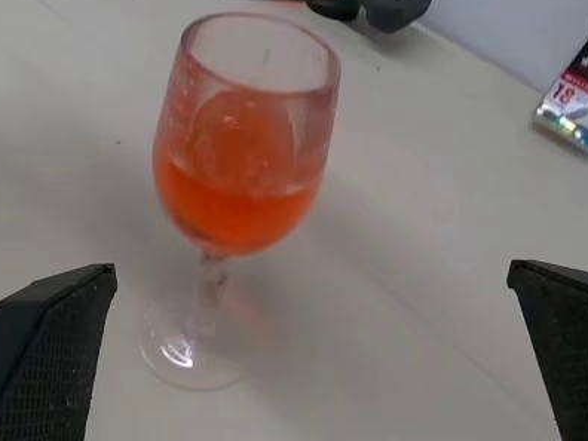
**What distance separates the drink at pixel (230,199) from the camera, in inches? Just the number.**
9.3

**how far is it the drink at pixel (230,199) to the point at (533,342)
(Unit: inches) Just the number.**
6.1

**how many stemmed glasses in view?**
just one

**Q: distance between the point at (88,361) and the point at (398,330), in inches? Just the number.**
11.3

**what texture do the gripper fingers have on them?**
They have a fine grid of small raised squares.

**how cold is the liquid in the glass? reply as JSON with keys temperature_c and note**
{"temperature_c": null, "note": "can't tell the temperature from a photo"}

